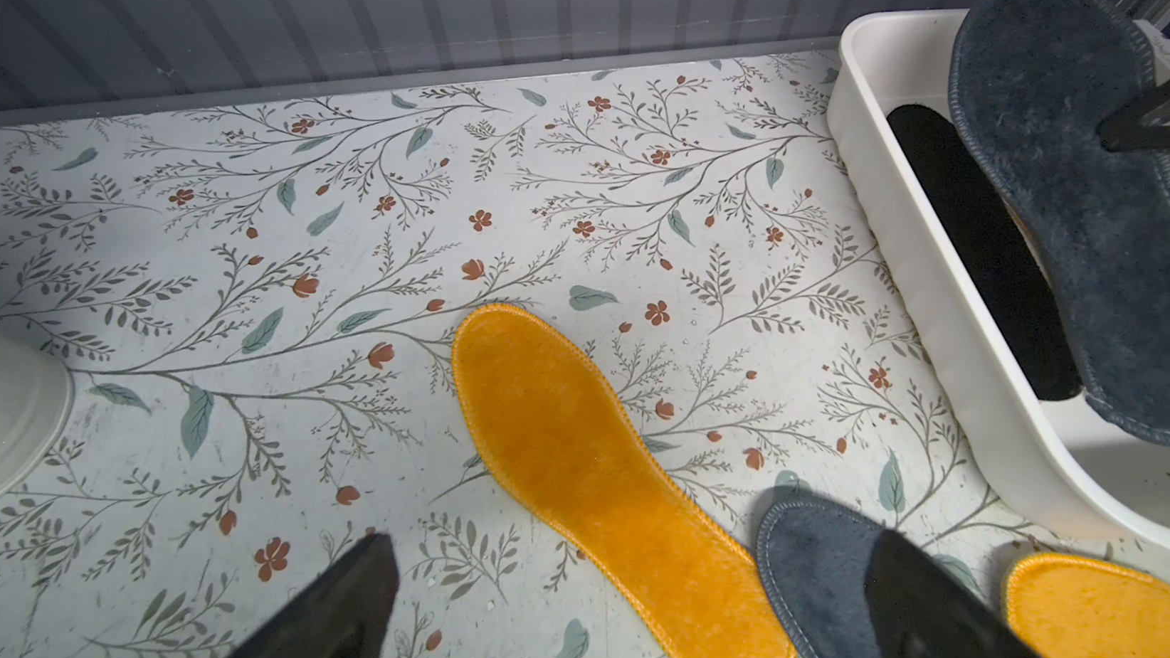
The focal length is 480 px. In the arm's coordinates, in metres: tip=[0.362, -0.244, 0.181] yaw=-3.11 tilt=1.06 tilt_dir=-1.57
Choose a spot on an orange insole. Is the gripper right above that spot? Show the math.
Orange insole: at (613, 479)
Spot straight below the gripper: (612, 598)
Offset right in the picture ≈ 0.000 m
Offset up in the picture ≈ 0.051 m
Picture right, in the arm's axes = (cos(yaw), sin(yaw)) = (cos(-3.11), sin(-3.11)) = (-1.000, -0.032)
Picture up, in the arm's axes = (-sin(yaw), cos(yaw)) = (0.032, -1.000)
Move = offset right × picture right + offset up × picture up = 0.000 × (-1.000, -0.032) + 0.051 × (0.032, -1.000) = (0.002, -0.051) m
New position = tip + move = (0.362, -0.244) + (0.002, -0.051) = (0.364, -0.295) m
Distance to move = √(0.002² + (-0.051)²) = 0.051 m
Lined up (within 0.02 m)? 0.051 ≥ 0.02, so no
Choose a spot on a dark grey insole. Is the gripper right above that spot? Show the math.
Dark grey insole: at (1100, 230)
Spot straight below the gripper: (612, 598)
Offset right in the picture ≈ 0.245 m
Offset up in the picture ≈ 0.145 m
Picture right, in the arm's axes = (cos(yaw), sin(yaw)) = (cos(-3.11), sin(-3.11)) = (-1.000, -0.032)
Picture up, in the arm's axes = (-sin(yaw), cos(yaw)) = (0.032, -1.000)
Move = offset right × picture right + offset up × picture up = 0.245 × (-1.000, -0.032) + 0.145 × (0.032, -1.000) = (-0.240, -0.153) m
New position = tip + move = (0.362, -0.244) + (-0.240, -0.153) = (0.122, -0.397) m
Distance to move = √((-0.240)² + (-0.153)²) = 0.285 m
Lined up (within 0.02 m)? 0.285 ≥ 0.02, so no
